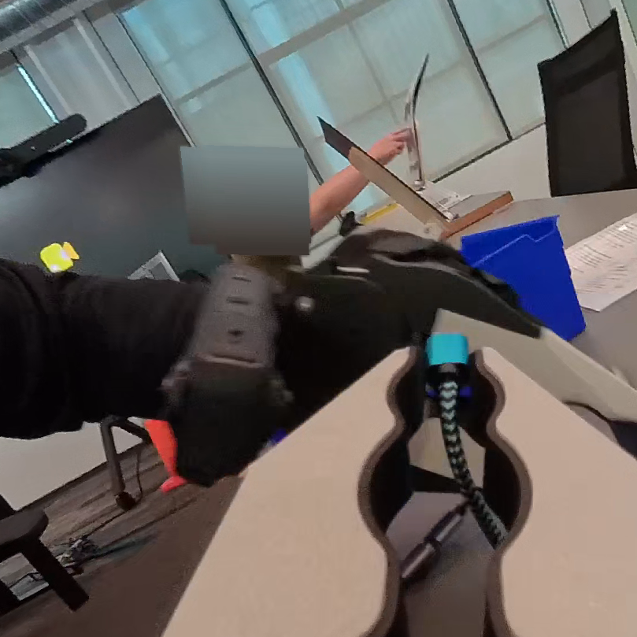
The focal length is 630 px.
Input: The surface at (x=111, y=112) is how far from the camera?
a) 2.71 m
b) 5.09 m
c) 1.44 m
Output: b) 5.09 m
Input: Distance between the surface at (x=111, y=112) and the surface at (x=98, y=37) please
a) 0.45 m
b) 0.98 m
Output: a) 0.45 m
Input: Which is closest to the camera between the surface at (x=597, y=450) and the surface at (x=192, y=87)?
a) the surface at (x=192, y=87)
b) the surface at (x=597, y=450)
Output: b) the surface at (x=597, y=450)
